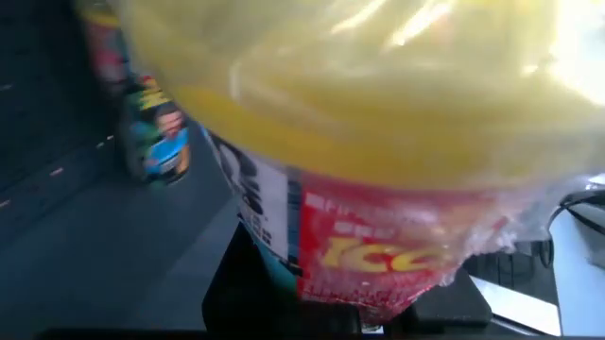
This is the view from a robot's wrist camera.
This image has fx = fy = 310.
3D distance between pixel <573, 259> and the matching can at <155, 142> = 66.9 centimeters.
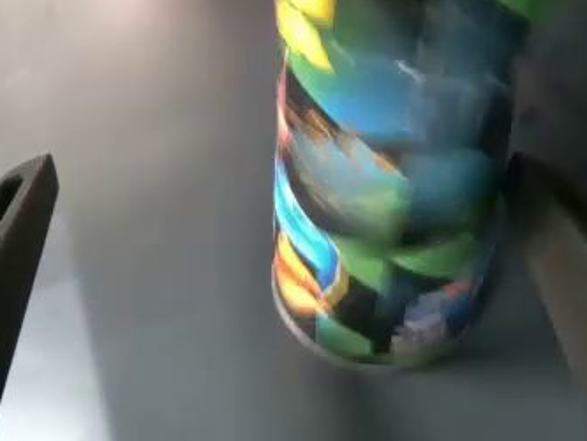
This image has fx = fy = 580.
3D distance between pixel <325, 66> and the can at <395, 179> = 3.0 centimeters.
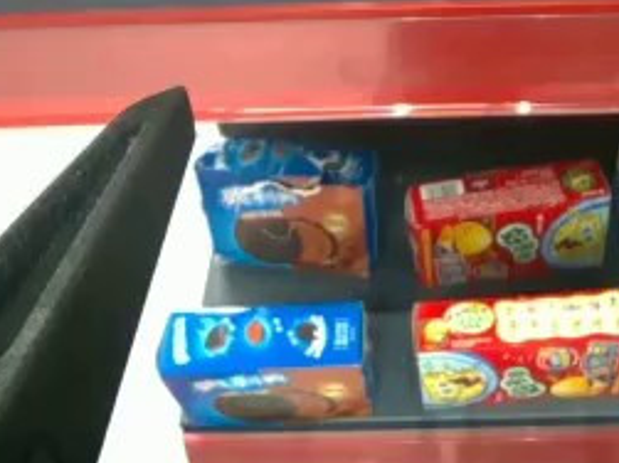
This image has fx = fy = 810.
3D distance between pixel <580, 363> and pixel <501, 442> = 7.8 centimeters.
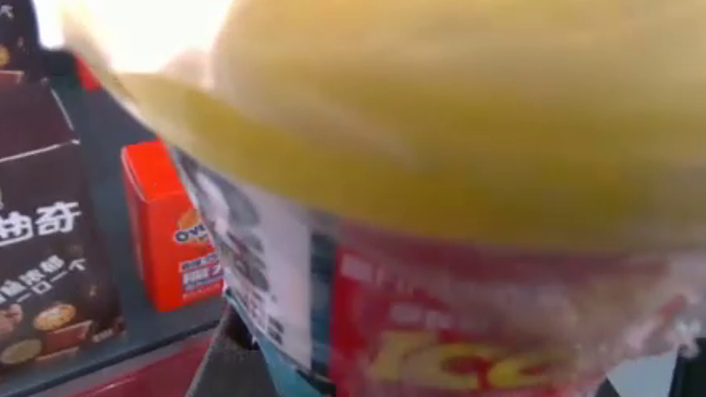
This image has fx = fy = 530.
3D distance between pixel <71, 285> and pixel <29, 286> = 1.7 centimeters.
